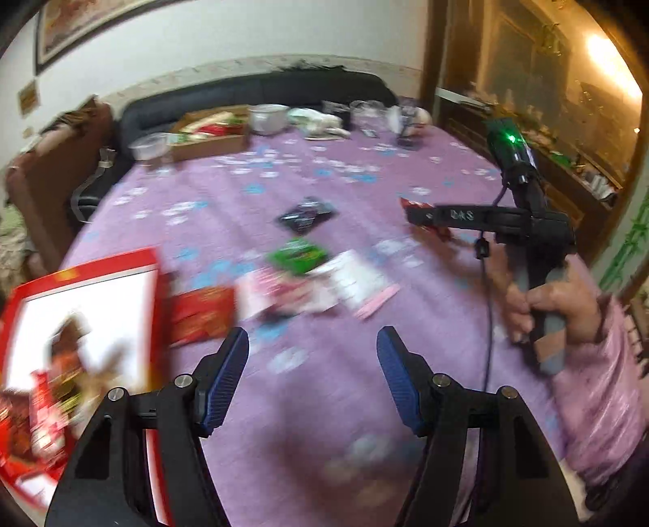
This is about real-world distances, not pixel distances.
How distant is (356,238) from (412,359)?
0.203 meters

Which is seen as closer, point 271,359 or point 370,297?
point 271,359

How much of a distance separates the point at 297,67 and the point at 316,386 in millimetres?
1742

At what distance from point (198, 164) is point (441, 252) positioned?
0.429 m

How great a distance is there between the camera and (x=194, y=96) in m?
1.108

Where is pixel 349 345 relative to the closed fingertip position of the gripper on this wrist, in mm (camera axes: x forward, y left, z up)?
(57, -30, -27)

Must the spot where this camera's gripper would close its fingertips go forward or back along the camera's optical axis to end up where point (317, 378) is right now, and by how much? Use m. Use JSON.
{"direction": "forward", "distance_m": 0.036}

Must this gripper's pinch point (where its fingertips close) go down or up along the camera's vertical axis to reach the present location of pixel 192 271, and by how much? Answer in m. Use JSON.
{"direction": "up", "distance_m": 0.029}

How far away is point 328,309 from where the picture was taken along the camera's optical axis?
21.0cm

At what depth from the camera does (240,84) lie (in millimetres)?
1153

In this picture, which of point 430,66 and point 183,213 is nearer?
point 183,213

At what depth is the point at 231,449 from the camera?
0.125m

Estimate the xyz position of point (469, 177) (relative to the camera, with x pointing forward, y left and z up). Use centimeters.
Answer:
(42.2, -32.8, 18.5)

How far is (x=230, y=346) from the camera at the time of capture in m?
0.094

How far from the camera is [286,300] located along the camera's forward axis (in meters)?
0.192

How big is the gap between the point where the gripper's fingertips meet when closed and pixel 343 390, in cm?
6.5

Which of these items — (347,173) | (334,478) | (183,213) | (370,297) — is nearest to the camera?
(334,478)

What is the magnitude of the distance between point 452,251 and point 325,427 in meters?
0.243

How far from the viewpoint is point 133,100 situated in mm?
1099

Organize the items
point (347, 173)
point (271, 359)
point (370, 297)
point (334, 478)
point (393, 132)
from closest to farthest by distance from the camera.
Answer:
1. point (334, 478)
2. point (271, 359)
3. point (370, 297)
4. point (347, 173)
5. point (393, 132)

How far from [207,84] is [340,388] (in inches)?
65.89

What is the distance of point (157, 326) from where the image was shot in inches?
6.70

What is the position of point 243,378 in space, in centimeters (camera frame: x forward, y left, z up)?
(16.5, 4.9, -8.1)

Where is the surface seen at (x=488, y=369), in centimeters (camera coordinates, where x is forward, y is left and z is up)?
(16.6, -15.5, -9.1)

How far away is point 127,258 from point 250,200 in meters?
0.177

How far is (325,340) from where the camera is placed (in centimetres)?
18.9

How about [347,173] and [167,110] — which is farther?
[167,110]
